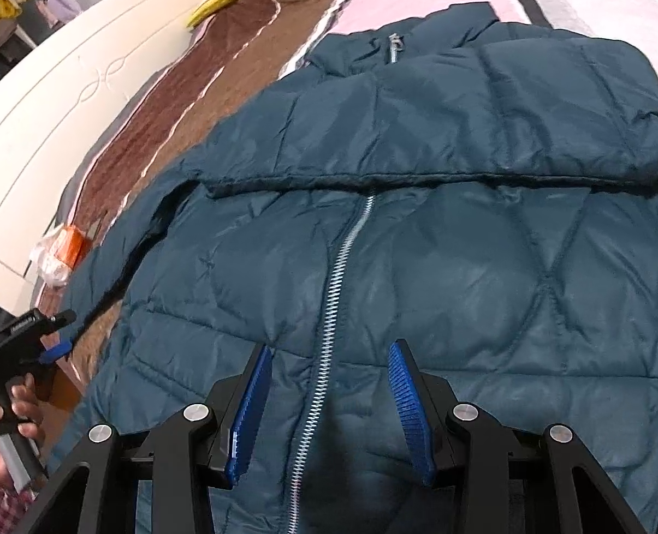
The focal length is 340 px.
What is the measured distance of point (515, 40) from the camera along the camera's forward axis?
0.704 ft

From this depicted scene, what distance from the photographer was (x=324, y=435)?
0.173 metres

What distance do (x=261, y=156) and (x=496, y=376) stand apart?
0.256 m

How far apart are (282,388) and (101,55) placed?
142.4cm

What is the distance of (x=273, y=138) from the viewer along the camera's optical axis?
28.4cm

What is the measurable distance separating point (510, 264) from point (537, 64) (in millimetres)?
173

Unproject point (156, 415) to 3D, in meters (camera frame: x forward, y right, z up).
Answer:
(0.229, -0.143, -0.124)

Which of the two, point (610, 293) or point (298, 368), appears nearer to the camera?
point (610, 293)

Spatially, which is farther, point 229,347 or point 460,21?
point 460,21

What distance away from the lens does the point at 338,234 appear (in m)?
0.227

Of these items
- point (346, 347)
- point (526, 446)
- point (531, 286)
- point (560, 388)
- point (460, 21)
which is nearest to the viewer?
point (526, 446)

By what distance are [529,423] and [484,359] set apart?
0.141 ft

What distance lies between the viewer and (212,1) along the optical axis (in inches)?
40.61

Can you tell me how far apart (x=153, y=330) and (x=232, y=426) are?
25.0 cm

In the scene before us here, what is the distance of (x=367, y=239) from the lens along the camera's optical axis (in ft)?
0.711

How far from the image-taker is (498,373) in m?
0.147

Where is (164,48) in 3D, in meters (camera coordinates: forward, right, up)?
(1.100, -0.732, 0.971)

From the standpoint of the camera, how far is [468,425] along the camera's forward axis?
6.7cm

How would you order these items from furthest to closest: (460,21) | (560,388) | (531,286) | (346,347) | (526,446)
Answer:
(460,21), (346,347), (531,286), (560,388), (526,446)

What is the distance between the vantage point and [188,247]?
0.310 meters

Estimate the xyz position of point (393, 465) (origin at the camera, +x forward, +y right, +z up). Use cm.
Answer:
(15.0, 3.4, -10.4)

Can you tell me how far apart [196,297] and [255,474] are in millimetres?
153

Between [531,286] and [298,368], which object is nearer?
[531,286]
